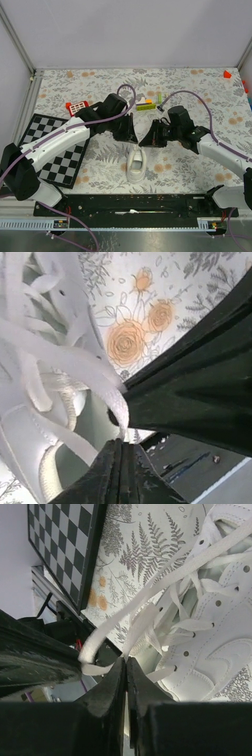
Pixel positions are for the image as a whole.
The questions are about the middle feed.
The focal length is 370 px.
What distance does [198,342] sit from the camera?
0.489 feet

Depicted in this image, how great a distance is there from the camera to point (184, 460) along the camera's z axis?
42.7 centimetres

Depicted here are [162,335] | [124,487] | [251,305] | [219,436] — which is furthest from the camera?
[162,335]

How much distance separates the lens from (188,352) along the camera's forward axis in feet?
0.496

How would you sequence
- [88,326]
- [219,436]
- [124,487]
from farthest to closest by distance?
[88,326], [219,436], [124,487]

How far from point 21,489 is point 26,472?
0.117m

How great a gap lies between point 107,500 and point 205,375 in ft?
0.239

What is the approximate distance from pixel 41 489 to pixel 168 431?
3.93 inches

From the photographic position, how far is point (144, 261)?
0.317 m

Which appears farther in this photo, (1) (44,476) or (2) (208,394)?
(1) (44,476)

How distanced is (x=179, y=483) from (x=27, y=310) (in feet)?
1.047

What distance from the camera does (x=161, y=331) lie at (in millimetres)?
351

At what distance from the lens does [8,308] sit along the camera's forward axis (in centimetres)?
17.9

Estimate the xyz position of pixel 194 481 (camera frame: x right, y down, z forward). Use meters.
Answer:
(0.086, 0.128, 0.451)

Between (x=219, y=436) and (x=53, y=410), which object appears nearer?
(x=219, y=436)

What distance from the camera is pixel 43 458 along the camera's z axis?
0.662ft

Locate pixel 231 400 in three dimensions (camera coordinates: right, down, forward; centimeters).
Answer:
(4.2, 0.9, 14.4)

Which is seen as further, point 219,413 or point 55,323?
point 55,323

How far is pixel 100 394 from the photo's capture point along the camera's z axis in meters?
0.153

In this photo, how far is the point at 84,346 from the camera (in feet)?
0.650

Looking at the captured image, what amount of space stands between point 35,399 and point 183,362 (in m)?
0.074

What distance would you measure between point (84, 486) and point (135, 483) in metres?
0.013

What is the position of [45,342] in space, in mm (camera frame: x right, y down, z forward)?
(-34, -15, 160)
